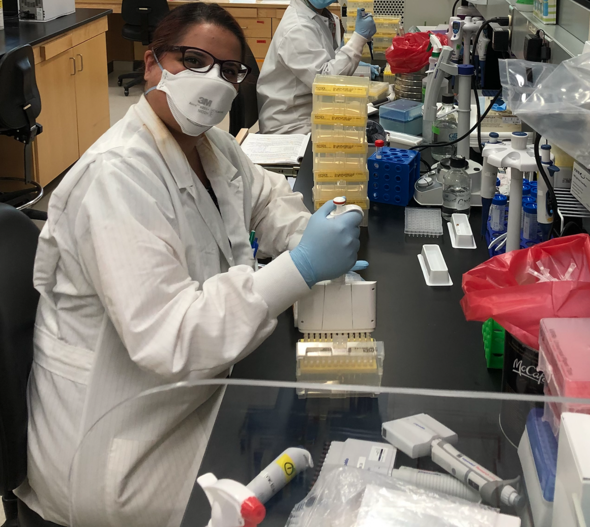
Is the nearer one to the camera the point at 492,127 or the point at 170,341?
the point at 170,341

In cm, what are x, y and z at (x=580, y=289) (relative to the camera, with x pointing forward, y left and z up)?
(90, -40, -4)

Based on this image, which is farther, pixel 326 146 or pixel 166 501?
pixel 326 146

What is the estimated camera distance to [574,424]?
56 cm

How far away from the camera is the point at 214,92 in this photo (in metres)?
1.27

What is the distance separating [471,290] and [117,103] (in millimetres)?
5350

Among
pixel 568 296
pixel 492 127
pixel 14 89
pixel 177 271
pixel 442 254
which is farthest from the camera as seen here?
pixel 14 89

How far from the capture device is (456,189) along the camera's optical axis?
180cm

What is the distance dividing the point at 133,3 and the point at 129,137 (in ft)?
16.5

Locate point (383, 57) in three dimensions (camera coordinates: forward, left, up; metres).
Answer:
(3.75, -0.52, 1.20)

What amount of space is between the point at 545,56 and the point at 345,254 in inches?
49.6

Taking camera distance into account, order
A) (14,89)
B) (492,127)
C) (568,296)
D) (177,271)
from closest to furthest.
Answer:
(568,296) < (177,271) < (492,127) < (14,89)

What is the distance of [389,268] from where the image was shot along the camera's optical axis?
151 cm

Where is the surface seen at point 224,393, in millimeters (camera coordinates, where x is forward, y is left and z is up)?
(814, 89, -164)

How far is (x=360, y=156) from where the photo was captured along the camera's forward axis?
1678 millimetres

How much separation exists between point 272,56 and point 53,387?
2.23 m

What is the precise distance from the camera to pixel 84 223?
1070mm

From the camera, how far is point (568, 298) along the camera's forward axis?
0.90 meters

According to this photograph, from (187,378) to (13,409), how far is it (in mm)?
341

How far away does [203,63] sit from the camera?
4.16ft

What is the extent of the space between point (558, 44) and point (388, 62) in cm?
128

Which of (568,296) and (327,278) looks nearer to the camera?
(568,296)

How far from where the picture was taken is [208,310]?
1.04 metres
